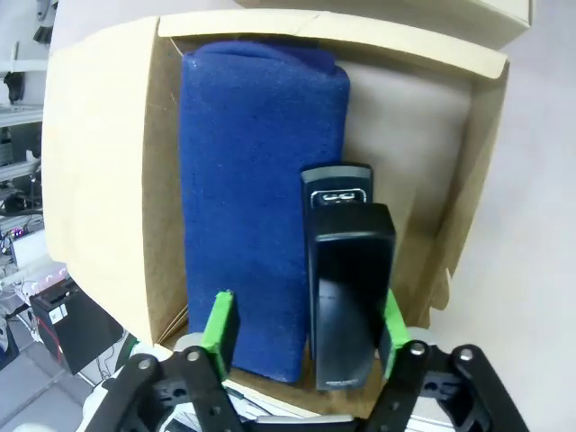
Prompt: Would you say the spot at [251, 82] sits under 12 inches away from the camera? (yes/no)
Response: yes

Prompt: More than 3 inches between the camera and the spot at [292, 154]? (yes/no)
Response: yes

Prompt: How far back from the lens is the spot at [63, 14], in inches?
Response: about 11.0 inches

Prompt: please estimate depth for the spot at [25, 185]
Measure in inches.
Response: about 57.8 inches

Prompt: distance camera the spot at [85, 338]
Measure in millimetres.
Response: about 1545 millimetres

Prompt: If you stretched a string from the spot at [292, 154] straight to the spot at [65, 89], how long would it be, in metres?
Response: about 0.231 metres

